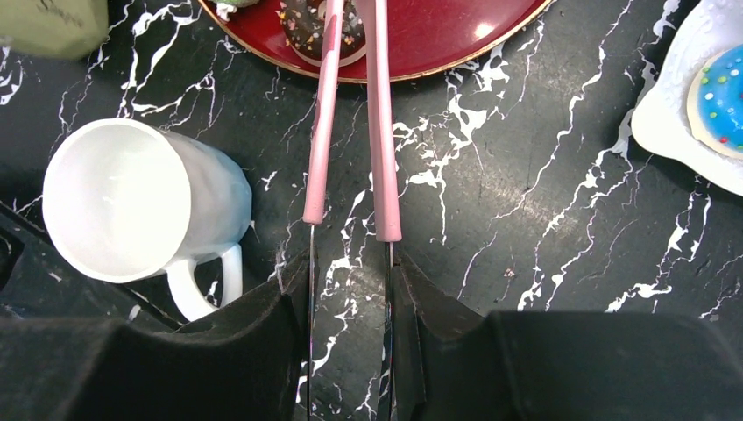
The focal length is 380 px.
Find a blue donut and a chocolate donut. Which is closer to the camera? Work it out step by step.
Blue donut: pixel (723, 96), depth ≈ 21.3 cm
Chocolate donut: pixel (301, 26), depth ≈ 24.1 cm
Compare the depths: 21.3 < 24.1
Answer: blue donut
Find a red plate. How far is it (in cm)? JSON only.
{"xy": [438, 35], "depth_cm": 26.1}
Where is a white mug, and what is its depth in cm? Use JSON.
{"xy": [131, 200], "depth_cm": 20.0}
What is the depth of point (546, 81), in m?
0.26
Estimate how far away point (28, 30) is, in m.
0.25
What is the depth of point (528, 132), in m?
0.26
